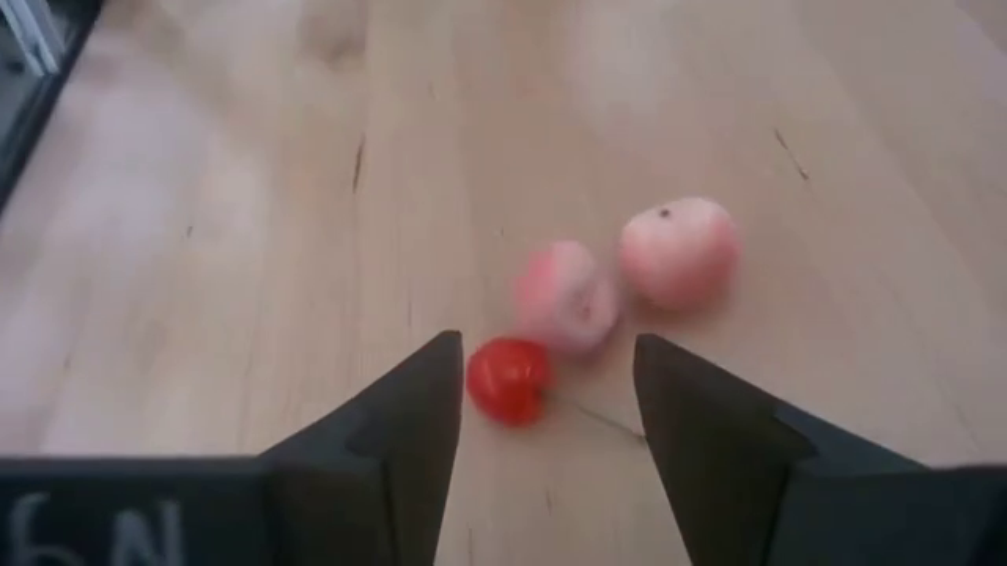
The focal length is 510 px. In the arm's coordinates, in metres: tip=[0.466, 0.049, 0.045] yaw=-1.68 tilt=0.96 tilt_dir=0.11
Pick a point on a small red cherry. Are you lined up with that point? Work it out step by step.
Small red cherry: pixel (509, 376)
Spot straight below the gripper: (588, 429)
Offset right in the picture ~ -0.018 m
Offset up in the picture ~ 0.011 m
Picture right, in the arm's axes = (cos(yaw), sin(yaw)) = (cos(-1.68), sin(-1.68)) = (-0.109, -0.994)
Picture up, in the arm's axes = (-sin(yaw), cos(yaw)) = (0.994, -0.109)
Move = offset right * picture right + offset up * picture up = -0.018 * (-0.109, -0.994) + 0.011 * (0.994, -0.109) = (0.013, 0.017) m
New position = tip + move = (0.466, 0.049) + (0.013, 0.017) = (0.479, 0.066) m
Length of the move = sqrt(0.013**2 + 0.017**2) = 0.021 m
Lined up (within 0.02 m)? 0.021 >= 0.02, so no
